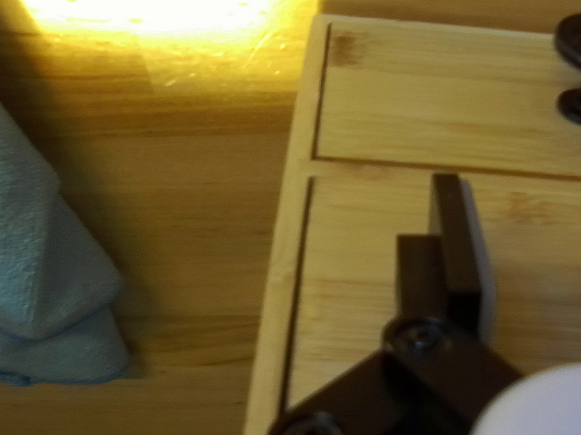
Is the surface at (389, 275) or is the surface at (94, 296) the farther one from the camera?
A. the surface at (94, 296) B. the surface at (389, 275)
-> A
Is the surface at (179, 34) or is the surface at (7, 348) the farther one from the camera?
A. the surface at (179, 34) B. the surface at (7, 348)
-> B
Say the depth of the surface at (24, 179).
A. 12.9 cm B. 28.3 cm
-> B
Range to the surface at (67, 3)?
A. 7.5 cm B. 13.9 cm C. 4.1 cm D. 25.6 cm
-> D
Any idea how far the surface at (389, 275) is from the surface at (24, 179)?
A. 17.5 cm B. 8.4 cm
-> A
